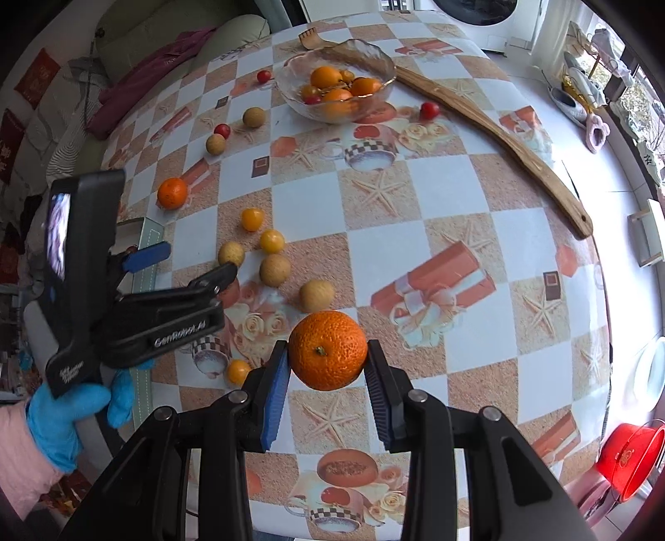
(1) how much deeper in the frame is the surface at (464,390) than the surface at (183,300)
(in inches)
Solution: 1.1 inches
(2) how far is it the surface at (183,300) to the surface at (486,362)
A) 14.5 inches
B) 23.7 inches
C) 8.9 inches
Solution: C
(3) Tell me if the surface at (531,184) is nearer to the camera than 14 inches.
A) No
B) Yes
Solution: B
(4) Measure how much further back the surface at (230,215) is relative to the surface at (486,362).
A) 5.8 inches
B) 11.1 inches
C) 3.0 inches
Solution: C
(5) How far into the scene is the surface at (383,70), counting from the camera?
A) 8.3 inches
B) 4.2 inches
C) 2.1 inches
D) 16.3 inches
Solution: A
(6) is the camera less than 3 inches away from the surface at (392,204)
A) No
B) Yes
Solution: A
